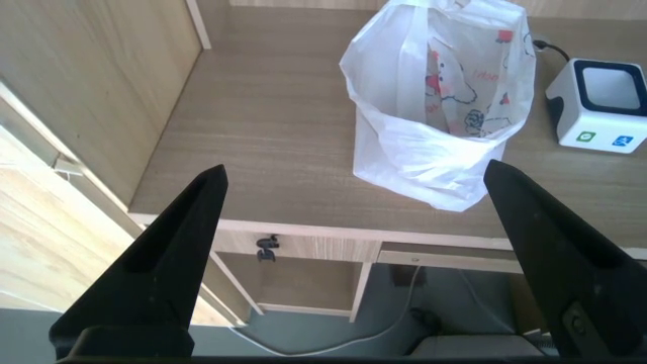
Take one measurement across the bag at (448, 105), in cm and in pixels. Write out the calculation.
True span ≈ 19.0 cm
Opposite edges: (357, 105), (530, 105)
Apparent span = 530 − 357 = 173 px
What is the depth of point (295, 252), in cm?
49.2
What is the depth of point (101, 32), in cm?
34.1
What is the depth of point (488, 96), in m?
0.48
